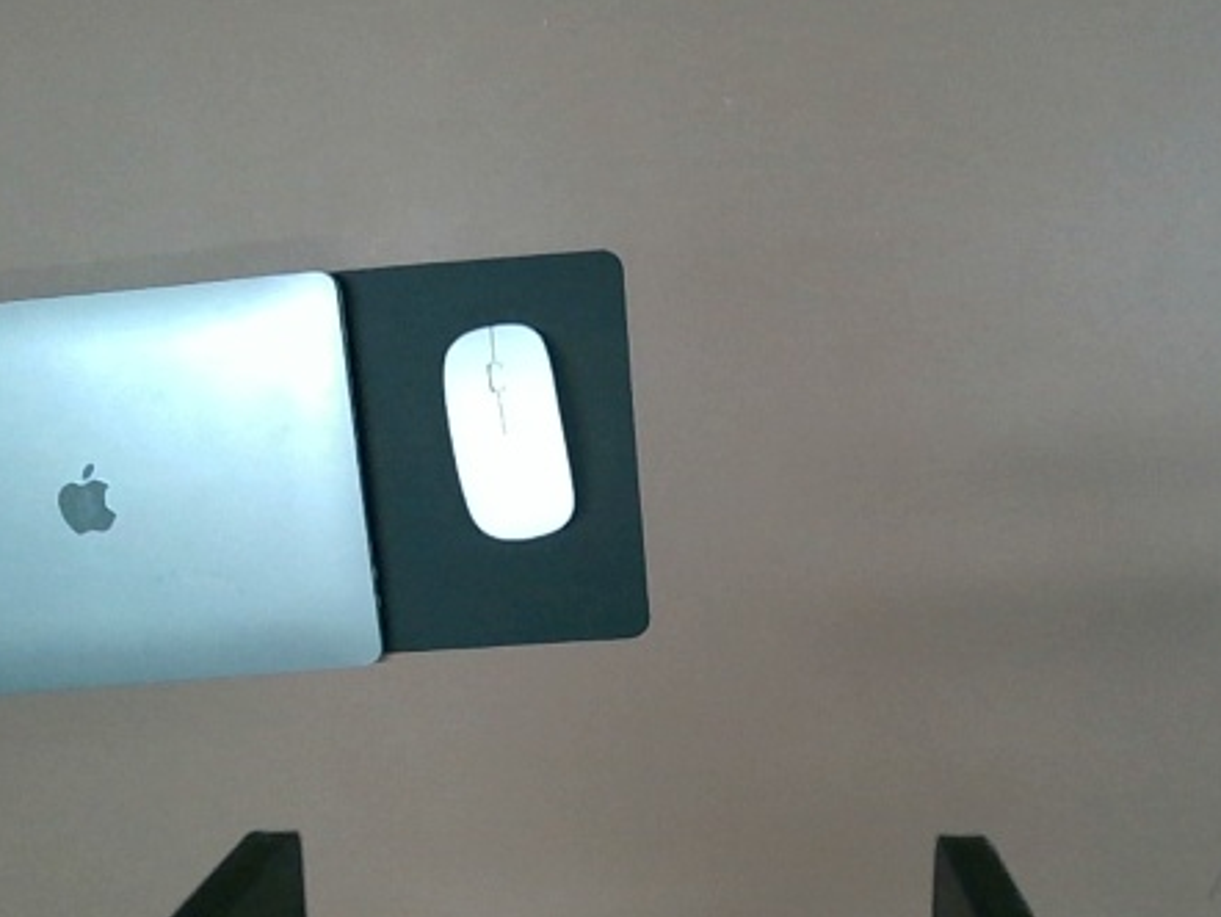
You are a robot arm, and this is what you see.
Input: Is a gripper opening of 4 in too small to fit around the white mouse? Return a boolean.
Output: False
Input: relative to the white mouse, is the shut silver laptop left or right in the picture?
Output: Left.
